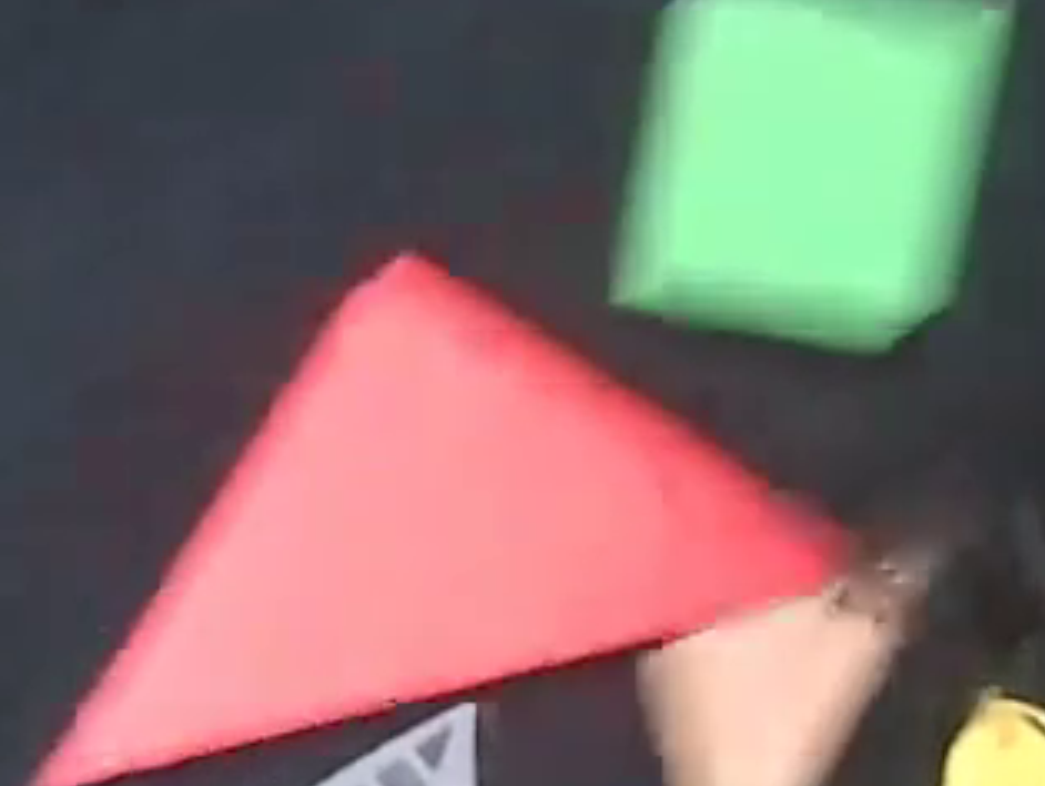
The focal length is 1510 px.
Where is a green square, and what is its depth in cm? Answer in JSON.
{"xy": [820, 108], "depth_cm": 17.4}
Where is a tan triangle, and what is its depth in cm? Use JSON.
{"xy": [753, 701], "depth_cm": 18.1}
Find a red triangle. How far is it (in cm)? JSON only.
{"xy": [457, 511], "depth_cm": 17.1}
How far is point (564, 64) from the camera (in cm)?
17.5
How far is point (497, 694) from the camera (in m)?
0.184
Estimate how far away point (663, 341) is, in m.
0.181
